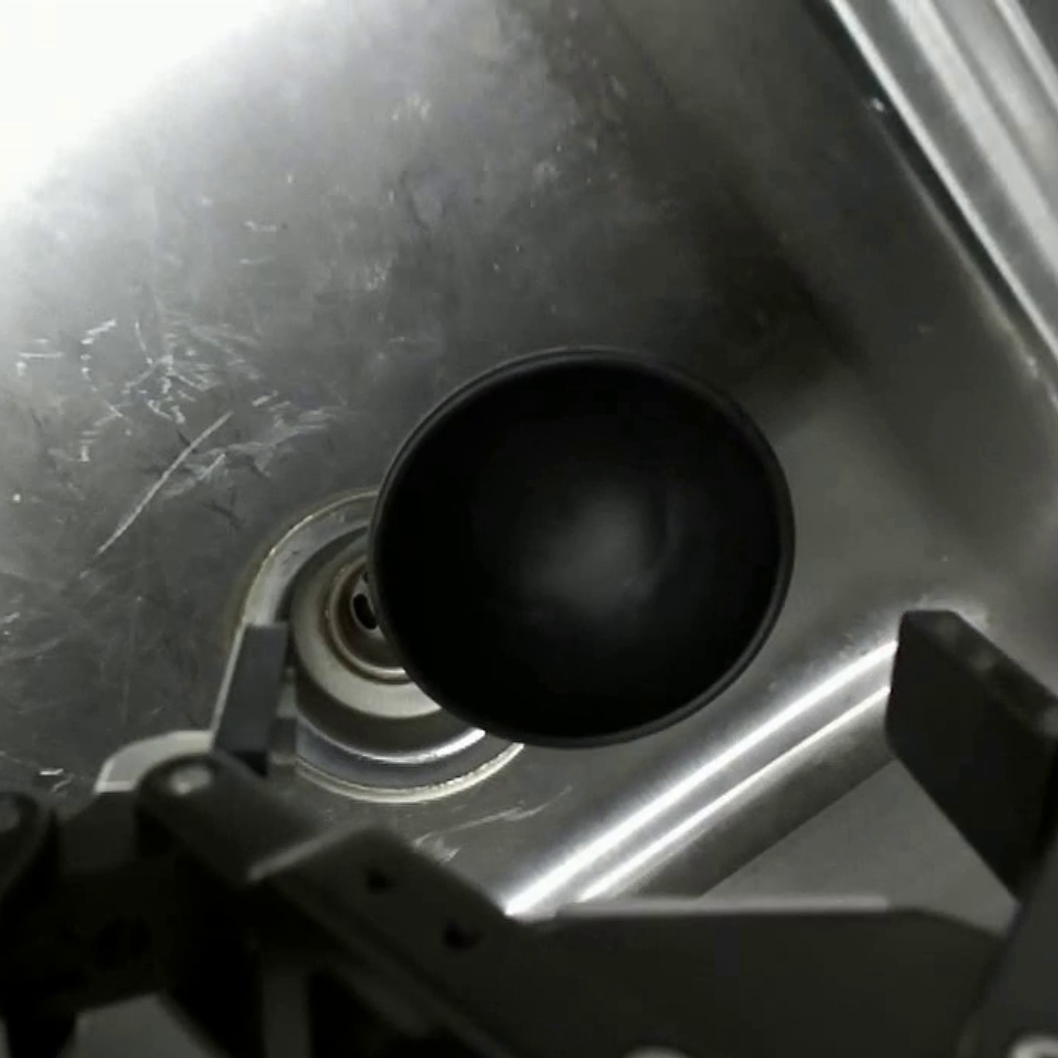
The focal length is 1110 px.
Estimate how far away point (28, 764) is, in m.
0.392
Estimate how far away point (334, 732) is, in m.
0.402
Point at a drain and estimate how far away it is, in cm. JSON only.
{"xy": [383, 749], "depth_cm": 40.4}
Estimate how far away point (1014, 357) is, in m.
0.259
